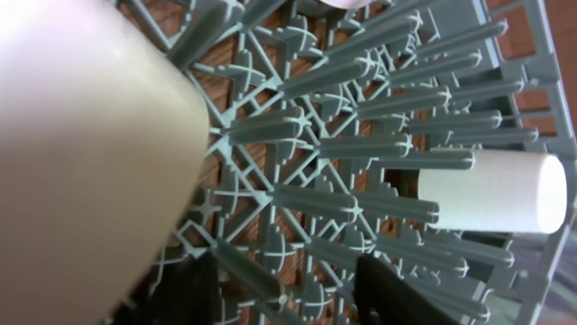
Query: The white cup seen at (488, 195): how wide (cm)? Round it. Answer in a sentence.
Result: The breadth of the white cup seen at (488, 195) is about 6 centimeters.
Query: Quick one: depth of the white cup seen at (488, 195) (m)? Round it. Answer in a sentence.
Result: Seen from the camera, the white cup seen at (488, 195) lies at a depth of 0.22 meters.
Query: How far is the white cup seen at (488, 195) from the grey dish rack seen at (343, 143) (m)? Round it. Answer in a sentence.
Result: The distance of the white cup seen at (488, 195) from the grey dish rack seen at (343, 143) is about 0.12 meters.
